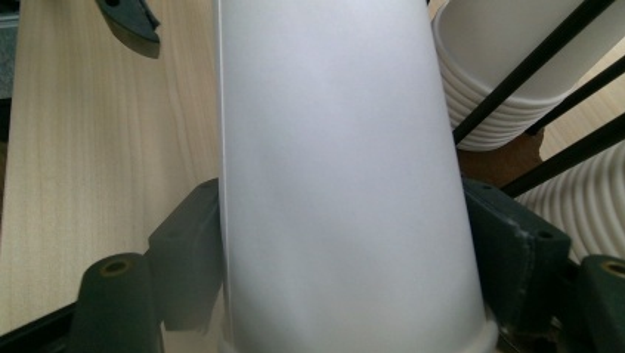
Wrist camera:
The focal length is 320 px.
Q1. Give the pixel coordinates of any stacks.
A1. [503, 74]

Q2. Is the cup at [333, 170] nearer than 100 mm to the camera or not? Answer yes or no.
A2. yes

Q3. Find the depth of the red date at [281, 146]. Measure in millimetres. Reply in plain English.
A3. This photo doesn't show any red date.

